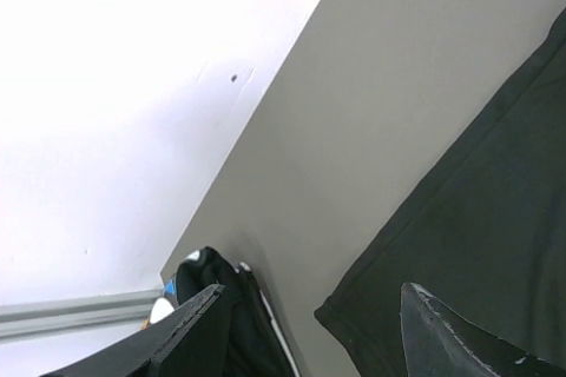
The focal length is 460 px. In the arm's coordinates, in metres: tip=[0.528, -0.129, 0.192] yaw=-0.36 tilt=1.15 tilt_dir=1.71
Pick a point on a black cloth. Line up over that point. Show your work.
Black cloth: at (541, 229)
Spot straight below the gripper: (524, 282)
Offset right in the picture ≈ 0.011 m
Offset up in the picture ≈ 0.029 m
Picture right, in the arm's axes = (cos(yaw), sin(yaw)) = (cos(-0.36), sin(-0.36)) = (0.936, -0.352)
Picture up, in the arm's axes = (-sin(yaw), cos(yaw)) = (0.352, 0.936)
Move = offset right × picture right + offset up × picture up = 0.011 × (0.936, -0.352) + 0.029 × (0.352, 0.936) = (0.021, 0.023) m
Target = tip + move = (0.528, -0.129) + (0.021, 0.023) = (0.549, -0.106) m
Length of the move = √(0.021² + 0.023²) = 0.031 m
Lined up before moving (within 0.02 m)? 0.031 ≥ 0.02, so no
